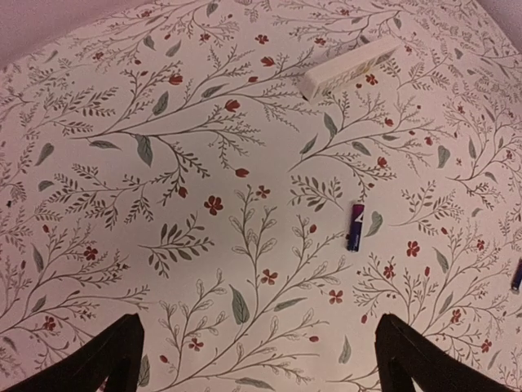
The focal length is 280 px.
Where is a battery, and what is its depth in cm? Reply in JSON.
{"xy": [357, 210], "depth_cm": 24.6}
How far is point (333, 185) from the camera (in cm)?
25.8
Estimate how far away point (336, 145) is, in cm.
27.0
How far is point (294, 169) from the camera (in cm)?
26.0
